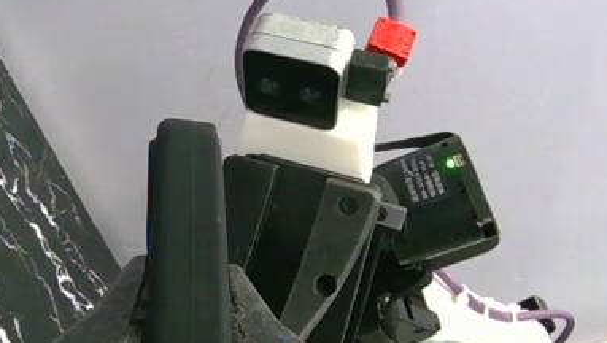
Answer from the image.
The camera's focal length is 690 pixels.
**Question:** Find the distance between the spot at (113, 123) and the camera. Roughly is fine.
**Answer:** about 31 inches

**Question:** Which is further into the scene, the spot at (536, 211) or the spot at (116, 300)?
**Answer:** the spot at (536, 211)

**Question:** I'm trying to figure out if the spot at (80, 219) or the spot at (156, 270) is closer to the camera. Which?
**Answer:** the spot at (156, 270)

